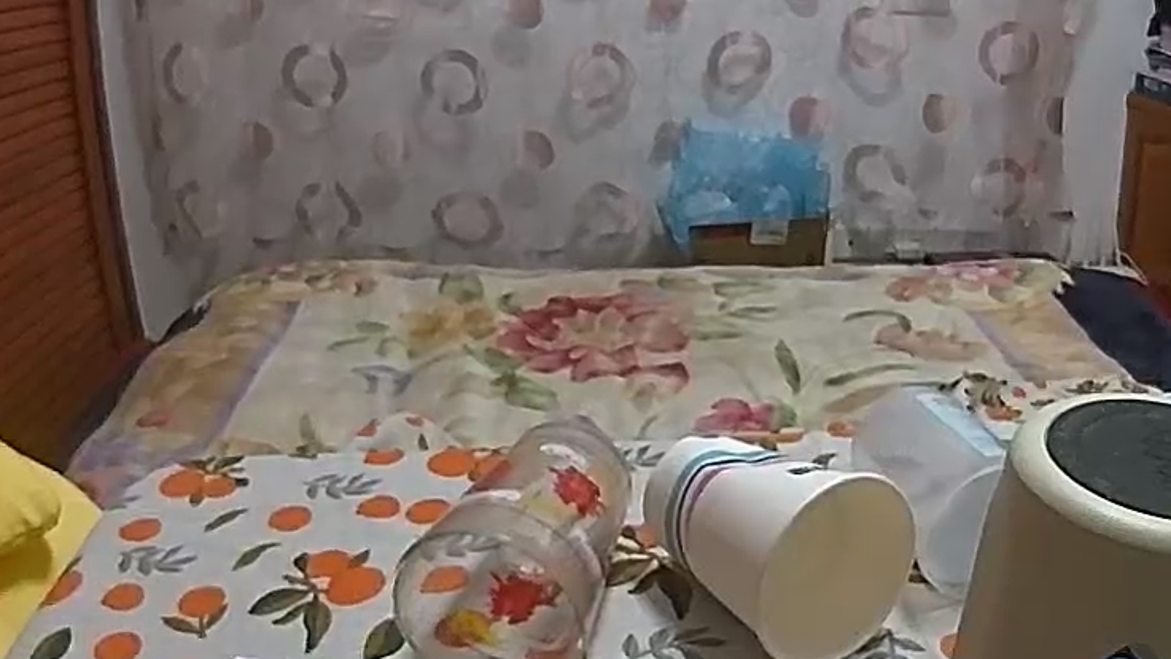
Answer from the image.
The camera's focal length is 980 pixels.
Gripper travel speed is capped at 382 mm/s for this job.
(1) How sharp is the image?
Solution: The image is rather soft and slightly blurry, with smeared fine detail.
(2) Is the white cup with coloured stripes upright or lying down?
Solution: Lying
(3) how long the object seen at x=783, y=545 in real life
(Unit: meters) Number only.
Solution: 0.098
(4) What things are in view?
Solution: A bed with a floral cover, a cloth with an orange fruit print, several cups or containers, a patterned curtain and a blue plastic bag are in view.
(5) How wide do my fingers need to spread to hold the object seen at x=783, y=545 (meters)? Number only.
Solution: 0.062
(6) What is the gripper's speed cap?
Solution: The gripper's travel speed is capped at 382 mm/s.
